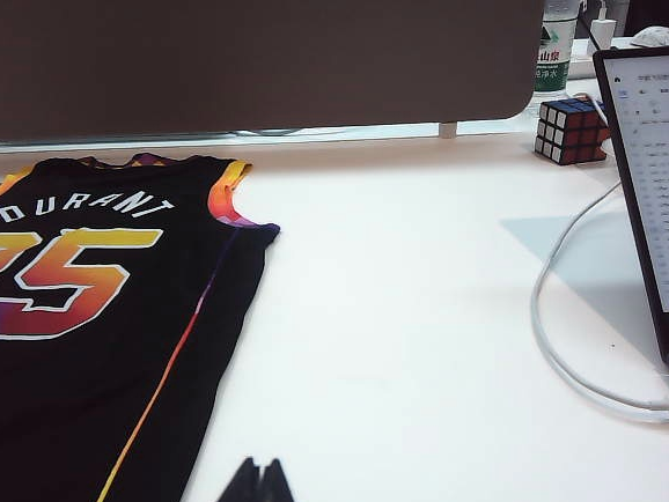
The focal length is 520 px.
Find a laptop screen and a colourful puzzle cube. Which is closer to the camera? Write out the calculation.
Laptop screen: pixel (651, 174), depth ≈ 32.3 cm
Colourful puzzle cube: pixel (571, 130), depth ≈ 58.5 cm
Comparison: 32.3 < 58.5
Closer to the camera: laptop screen
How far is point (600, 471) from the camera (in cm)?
25.7
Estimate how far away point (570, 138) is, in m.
0.590
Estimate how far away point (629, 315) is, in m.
0.361
